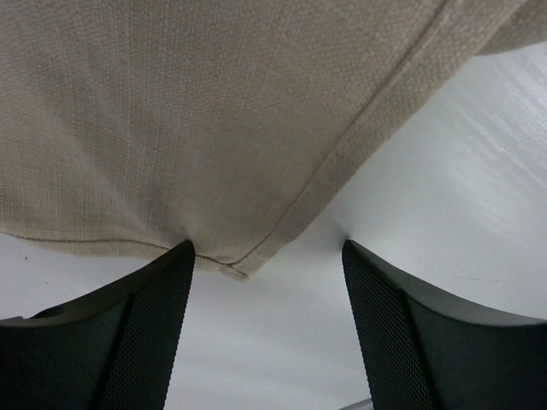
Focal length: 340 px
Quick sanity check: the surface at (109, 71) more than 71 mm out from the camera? yes
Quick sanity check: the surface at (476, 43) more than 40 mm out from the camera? yes
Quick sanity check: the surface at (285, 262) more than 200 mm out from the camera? no
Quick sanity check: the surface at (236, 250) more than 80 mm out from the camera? yes
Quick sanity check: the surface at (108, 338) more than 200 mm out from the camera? no
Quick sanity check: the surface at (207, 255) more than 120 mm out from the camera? yes
